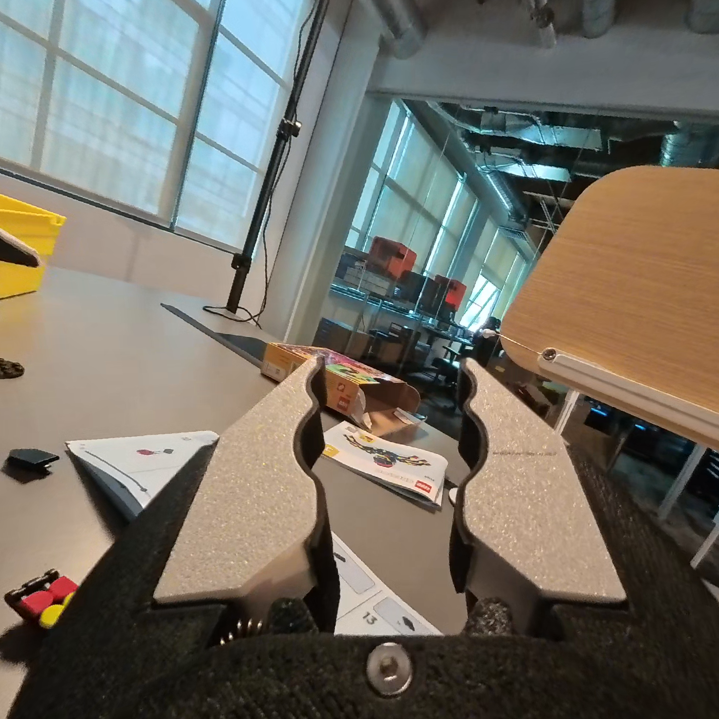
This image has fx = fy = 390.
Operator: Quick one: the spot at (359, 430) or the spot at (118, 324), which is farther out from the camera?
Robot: The spot at (118, 324)
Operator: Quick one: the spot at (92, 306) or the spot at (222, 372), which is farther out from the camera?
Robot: The spot at (92, 306)
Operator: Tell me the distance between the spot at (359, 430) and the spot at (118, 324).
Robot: Approximately 350 mm
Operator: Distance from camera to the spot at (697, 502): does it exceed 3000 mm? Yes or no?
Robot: Yes
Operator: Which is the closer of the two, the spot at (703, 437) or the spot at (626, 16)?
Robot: The spot at (703, 437)
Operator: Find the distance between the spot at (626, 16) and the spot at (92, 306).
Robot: Approximately 3315 mm
